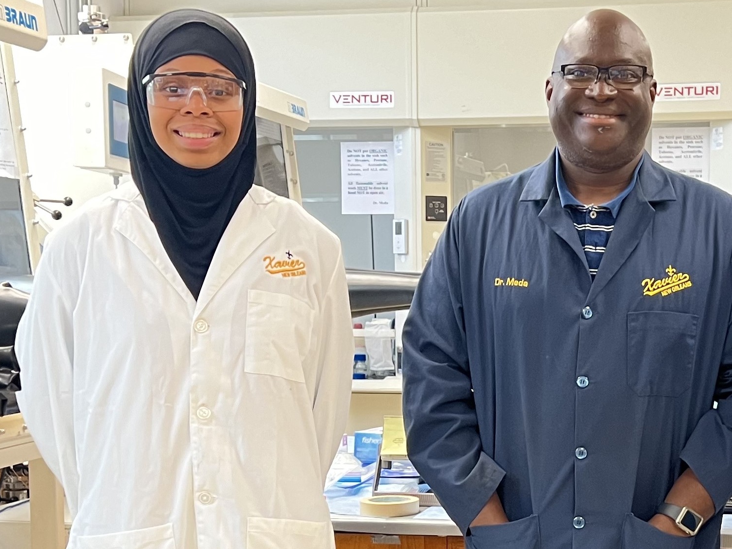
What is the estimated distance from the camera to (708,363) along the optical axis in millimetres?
1478

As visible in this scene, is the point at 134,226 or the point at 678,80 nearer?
the point at 134,226

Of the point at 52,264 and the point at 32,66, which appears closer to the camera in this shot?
the point at 52,264

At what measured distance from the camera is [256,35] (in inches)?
149

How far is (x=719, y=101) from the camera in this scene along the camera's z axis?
356 cm

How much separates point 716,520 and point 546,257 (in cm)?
46

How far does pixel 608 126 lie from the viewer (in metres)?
1.45

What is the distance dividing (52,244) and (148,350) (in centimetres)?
20

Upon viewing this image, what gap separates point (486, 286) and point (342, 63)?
2348 millimetres

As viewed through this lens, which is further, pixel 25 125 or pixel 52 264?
pixel 25 125

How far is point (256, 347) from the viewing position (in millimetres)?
1286

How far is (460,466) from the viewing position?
1485mm

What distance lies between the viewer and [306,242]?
1.39 m

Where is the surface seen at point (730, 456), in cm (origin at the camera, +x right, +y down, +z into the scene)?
(51, 26, 142)

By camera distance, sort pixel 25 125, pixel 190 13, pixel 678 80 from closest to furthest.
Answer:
pixel 190 13 → pixel 25 125 → pixel 678 80

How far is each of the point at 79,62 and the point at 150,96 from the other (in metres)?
1.32

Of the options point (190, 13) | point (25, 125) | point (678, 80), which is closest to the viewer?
point (190, 13)

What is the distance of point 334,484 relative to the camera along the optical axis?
2504mm

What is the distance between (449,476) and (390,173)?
2499 mm

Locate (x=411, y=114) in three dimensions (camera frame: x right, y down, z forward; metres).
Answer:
(0.17, -0.59, 3.71)

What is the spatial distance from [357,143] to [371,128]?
0.10 metres

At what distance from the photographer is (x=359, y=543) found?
7.27 ft

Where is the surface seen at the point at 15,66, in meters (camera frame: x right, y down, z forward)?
(-0.67, -0.40, 1.93)
